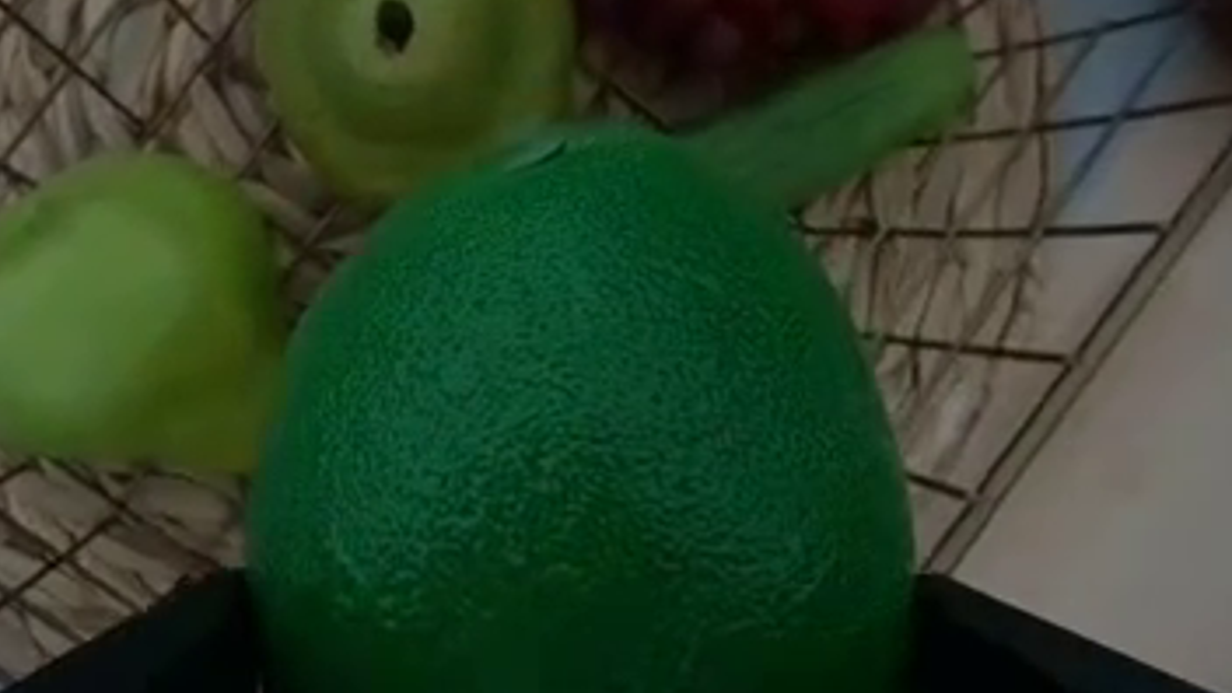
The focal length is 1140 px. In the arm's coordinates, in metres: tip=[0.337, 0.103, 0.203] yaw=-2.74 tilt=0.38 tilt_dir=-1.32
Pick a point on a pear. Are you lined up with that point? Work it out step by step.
Pear: at (407, 12)
Where the gripper would land: (595, 638)
Gap right in the image ≈ -0.019 m
Gap up in the image ≈ 0.103 m
Image right, in the arm's axes = (cos(yaw), sin(yaw)) = (cos(-2.74), sin(-2.74)) = (-0.920, -0.391)
Image up, in the arm's axes = (-sin(yaw), cos(yaw)) = (0.391, -0.920)
Move = gap right * image right + gap up * image up = -0.019 * (-0.920, -0.391) + 0.103 * (0.391, -0.920) = (0.058, -0.087) m
New position = tip + move = (0.337, 0.103) + (0.058, -0.087) = (0.395, 0.016) m
Distance to move = sqrt(0.058^2 + (-0.087)^2) = 0.105 m
Lined up (within 0.02 m)? 0.105 >= 0.02, so no
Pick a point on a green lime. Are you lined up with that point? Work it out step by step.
Green lime: at (579, 551)
Where the gripper would land: (595, 638)
Gap right in the image ≈ -0.004 m
Gap up in the image ≈ 0.010 m
Image right, in the arm's axes = (cos(yaw), sin(yaw)) = (cos(-2.74), sin(-2.74)) = (-0.920, -0.391)
Image up, in the arm's axes = (-sin(yaw), cos(yaw)) = (0.391, -0.920)
Move = gap right * image right + gap up * image up = -0.004 * (-0.920, -0.391) + 0.010 * (0.391, -0.920) = (0.008, -0.008) m
New position = tip + move = (0.337, 0.103) + (0.008, -0.008) = (0.345, 0.095) m
Distance to move = sqrt(0.008^2 + (-0.008)^2) = 0.011 m
Lined up (within 0.02 m)? 0.011 < 0.02, so yes
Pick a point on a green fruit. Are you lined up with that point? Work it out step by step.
Green fruit: at (106, 309)
Where the gripper would land: (595, 638)
Gap right in the image ≈ -0.083 m
Gap up in the image ≈ 0.050 m
Image right, in the arm's axes = (cos(yaw), sin(yaw)) = (cos(-2.74), sin(-2.74)) = (-0.920, -0.391)
Image up, in the arm's axes = (-sin(yaw), cos(yaw)) = (0.391, -0.920)
Move = gap right * image right + gap up * image up = -0.083 * (-0.920, -0.391) + 0.050 * (0.391, -0.920) = (0.096, -0.014) m
New position = tip + move = (0.337, 0.103) + (0.096, -0.014) = (0.433, 0.089) m
Distance to move = sqrt(0.096^2 + (-0.014)^2) = 0.097 m
Lined up (within 0.02 m)? 0.097 >= 0.02, so no
